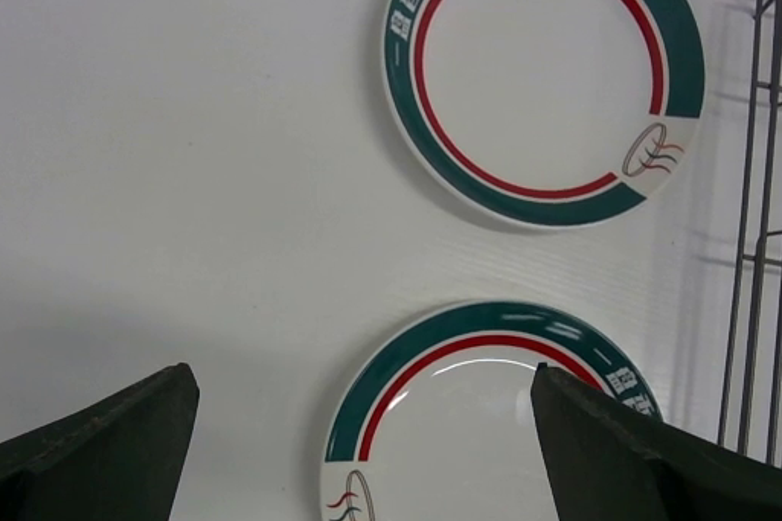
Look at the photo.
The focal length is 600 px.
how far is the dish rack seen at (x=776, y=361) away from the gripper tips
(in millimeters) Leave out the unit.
328
